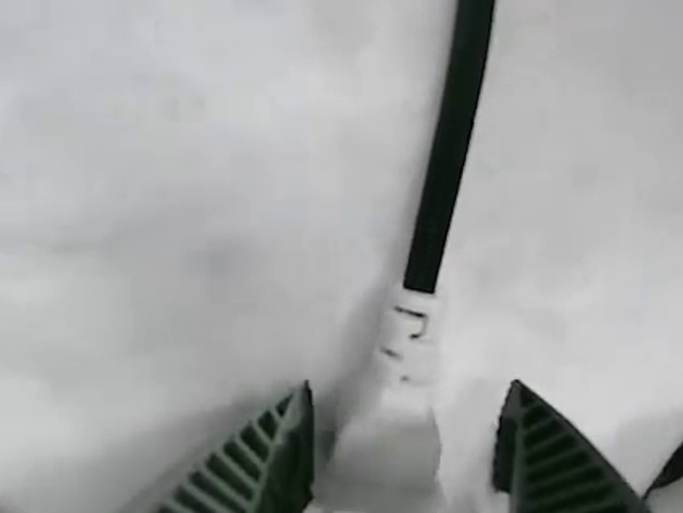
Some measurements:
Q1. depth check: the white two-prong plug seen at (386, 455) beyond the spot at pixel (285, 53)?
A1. Yes

